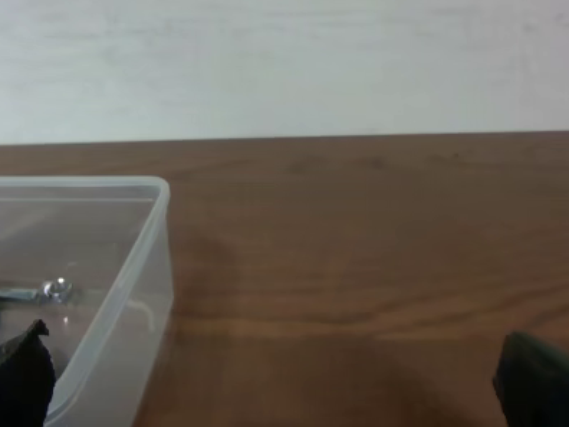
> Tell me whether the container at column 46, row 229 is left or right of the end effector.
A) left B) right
A
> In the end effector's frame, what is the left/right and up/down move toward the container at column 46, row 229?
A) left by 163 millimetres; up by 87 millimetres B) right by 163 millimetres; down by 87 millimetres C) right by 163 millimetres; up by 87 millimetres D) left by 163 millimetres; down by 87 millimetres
D
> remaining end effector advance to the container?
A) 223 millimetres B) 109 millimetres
A
